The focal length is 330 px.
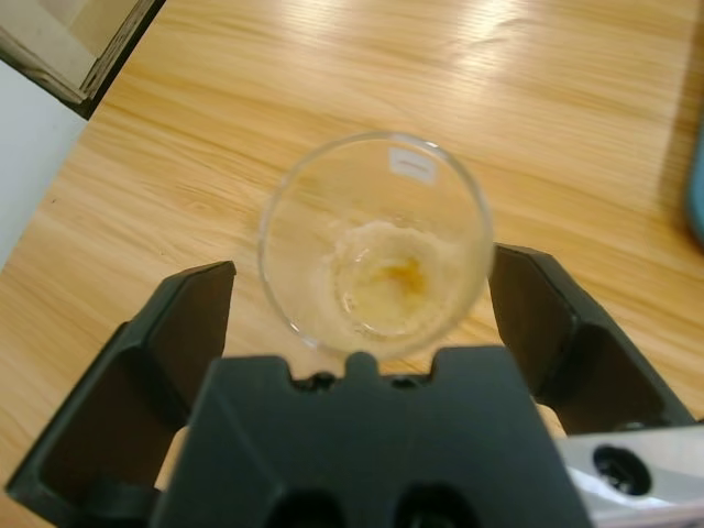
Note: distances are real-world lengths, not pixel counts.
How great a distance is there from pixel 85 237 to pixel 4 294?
0.271 ft

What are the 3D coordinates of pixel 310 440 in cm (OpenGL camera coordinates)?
(-0.7, -2.2, -4.6)

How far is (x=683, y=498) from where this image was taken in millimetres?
41

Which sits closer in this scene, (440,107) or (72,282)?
(440,107)

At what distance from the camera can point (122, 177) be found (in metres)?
0.236

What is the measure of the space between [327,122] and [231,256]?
0.105 meters

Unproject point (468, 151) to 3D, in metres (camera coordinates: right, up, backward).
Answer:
(0.062, 0.077, -0.186)

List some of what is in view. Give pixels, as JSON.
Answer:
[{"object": "tumbler", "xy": [374, 261]}, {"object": "coffee", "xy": [387, 286]}]

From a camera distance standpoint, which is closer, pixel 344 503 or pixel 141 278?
pixel 344 503

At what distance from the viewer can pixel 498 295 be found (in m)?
0.113

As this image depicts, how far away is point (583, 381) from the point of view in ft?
0.255

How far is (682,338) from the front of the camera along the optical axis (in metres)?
0.147

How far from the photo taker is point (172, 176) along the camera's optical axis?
226 mm

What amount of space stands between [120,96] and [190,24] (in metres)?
0.079

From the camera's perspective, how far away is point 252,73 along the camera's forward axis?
23.0 centimetres

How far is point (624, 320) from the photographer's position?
0.154 metres

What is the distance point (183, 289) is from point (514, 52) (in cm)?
22.4

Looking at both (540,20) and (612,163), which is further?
(540,20)
